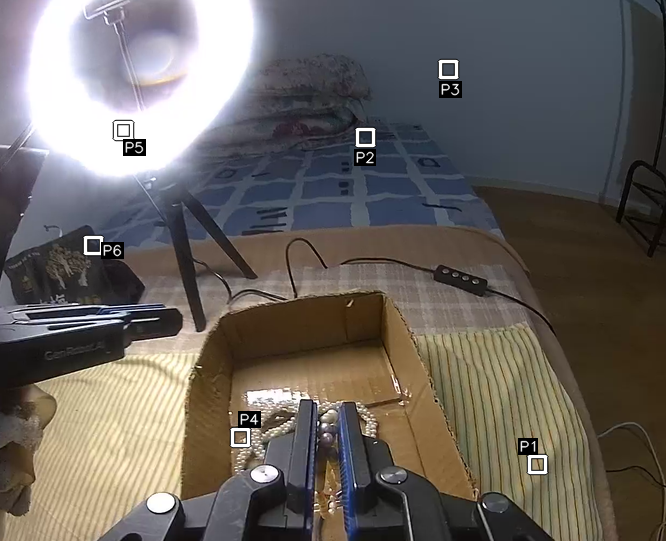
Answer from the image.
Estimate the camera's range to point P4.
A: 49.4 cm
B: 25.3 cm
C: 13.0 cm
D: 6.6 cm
B
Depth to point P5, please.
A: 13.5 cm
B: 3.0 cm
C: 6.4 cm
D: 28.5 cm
D
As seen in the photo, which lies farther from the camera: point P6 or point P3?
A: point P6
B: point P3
B
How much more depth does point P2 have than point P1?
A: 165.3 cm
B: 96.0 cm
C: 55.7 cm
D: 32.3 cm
B
